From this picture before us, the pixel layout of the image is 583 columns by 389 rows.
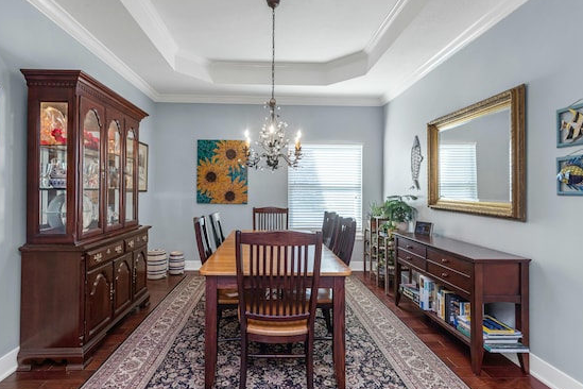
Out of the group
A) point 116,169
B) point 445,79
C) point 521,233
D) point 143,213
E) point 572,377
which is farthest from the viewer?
point 143,213

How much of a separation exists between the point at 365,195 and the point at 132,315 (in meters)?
3.66

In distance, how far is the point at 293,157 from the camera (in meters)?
5.18

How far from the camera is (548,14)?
2.23m

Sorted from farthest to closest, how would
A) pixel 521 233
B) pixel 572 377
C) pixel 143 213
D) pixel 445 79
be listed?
pixel 143 213
pixel 445 79
pixel 521 233
pixel 572 377

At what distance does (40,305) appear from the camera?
2.23 metres

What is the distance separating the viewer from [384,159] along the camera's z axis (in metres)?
5.19

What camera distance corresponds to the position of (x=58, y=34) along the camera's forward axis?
2.58 meters

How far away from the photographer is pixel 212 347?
2037 millimetres

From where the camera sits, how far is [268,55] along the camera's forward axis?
4074 mm

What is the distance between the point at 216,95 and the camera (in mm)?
4861

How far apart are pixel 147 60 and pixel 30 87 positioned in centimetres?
157

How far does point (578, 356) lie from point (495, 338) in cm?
42

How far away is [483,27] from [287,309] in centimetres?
282

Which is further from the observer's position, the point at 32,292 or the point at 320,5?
the point at 320,5

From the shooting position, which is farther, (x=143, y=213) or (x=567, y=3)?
(x=143, y=213)

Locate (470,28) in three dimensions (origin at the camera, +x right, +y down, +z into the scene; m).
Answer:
(1.58, -1.47, 2.91)

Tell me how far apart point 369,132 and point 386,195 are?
3.40ft

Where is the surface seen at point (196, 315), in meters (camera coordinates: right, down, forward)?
(-0.97, 1.22, 3.25)

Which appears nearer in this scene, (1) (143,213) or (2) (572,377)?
(2) (572,377)

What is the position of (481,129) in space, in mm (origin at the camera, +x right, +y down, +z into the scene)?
(1672, -580, 2926)

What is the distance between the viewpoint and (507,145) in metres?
2.63

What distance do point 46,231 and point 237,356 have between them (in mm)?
1690
